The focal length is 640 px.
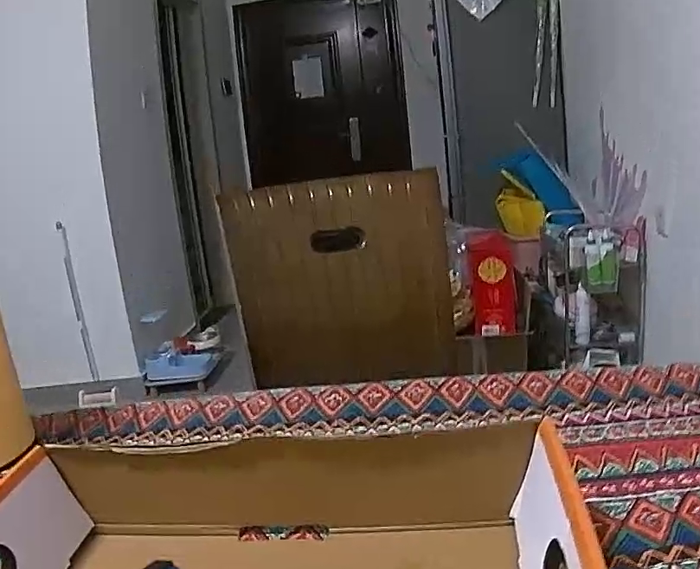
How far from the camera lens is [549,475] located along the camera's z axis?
30.3cm

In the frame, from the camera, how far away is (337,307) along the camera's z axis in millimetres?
1122

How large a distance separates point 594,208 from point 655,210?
0.673 metres

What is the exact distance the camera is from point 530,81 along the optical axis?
110.35 inches

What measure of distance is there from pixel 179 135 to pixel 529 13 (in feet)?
6.672

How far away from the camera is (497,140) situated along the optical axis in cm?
287.0

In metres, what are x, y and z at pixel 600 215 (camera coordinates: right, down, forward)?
(0.932, -0.288, 2.303)

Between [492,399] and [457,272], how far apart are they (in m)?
1.355

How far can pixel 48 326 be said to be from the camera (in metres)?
2.793

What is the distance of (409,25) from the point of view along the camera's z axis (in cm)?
441.5

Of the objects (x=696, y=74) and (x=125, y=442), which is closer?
(x=125, y=442)

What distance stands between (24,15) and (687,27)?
256.7 centimetres

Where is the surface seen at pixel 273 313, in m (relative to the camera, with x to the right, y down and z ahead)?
(-0.131, 0.049, 1.108)

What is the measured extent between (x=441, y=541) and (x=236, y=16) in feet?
15.656

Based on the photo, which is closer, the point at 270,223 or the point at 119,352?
the point at 270,223

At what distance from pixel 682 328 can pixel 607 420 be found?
4.219ft

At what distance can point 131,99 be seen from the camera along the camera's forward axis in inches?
115.40

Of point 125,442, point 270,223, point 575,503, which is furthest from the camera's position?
point 270,223

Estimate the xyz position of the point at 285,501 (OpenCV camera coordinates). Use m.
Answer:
(-0.041, 0.131, 0.377)

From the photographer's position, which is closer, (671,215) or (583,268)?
(671,215)

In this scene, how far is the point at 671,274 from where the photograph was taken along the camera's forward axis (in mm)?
1642

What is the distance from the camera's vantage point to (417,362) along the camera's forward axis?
1157 millimetres

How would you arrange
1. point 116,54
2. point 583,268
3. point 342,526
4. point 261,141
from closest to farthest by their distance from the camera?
point 342,526 < point 583,268 < point 116,54 < point 261,141
